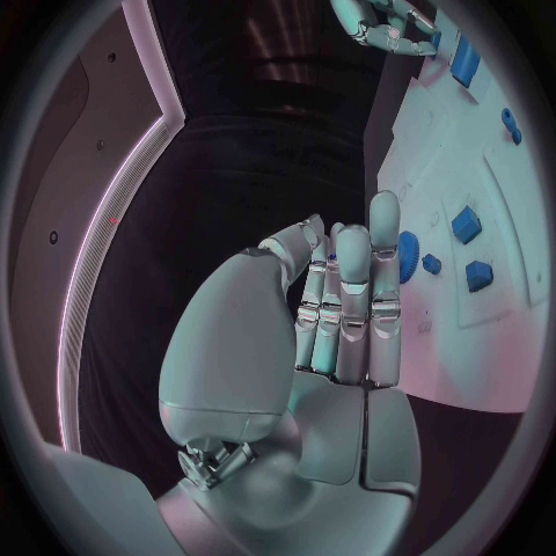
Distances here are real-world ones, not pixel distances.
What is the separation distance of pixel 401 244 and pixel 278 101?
1517 millimetres

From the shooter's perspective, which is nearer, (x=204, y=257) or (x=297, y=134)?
(x=204, y=257)

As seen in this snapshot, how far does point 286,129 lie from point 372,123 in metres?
0.80

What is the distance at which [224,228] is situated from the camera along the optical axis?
0.72 metres

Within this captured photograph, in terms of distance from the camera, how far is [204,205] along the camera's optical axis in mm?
771

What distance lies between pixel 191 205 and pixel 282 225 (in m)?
0.54

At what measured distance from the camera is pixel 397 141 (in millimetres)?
207

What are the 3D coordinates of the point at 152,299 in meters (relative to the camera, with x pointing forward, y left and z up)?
(0.640, 0.647, -0.087)

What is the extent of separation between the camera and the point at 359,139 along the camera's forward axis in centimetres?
94.8

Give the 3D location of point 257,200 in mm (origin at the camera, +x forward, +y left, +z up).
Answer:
(758, 113, 313)

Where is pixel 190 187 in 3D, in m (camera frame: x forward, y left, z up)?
(0.829, 0.558, 0.455)

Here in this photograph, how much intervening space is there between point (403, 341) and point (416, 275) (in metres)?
0.07

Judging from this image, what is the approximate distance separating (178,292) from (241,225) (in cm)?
39.0

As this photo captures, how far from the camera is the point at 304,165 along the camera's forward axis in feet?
2.75

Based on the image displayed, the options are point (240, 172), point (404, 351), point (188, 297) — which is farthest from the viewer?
point (240, 172)

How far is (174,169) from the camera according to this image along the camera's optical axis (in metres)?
0.91

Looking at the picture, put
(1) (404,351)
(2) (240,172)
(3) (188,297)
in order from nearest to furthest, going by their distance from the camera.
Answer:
1. (1) (404,351)
2. (3) (188,297)
3. (2) (240,172)

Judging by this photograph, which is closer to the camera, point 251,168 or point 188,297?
point 188,297

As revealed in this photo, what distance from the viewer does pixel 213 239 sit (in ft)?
2.31

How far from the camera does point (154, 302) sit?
0.64m

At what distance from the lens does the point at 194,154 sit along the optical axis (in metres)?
0.94

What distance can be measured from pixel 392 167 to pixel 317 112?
1230mm

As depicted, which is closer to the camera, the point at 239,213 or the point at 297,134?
the point at 239,213
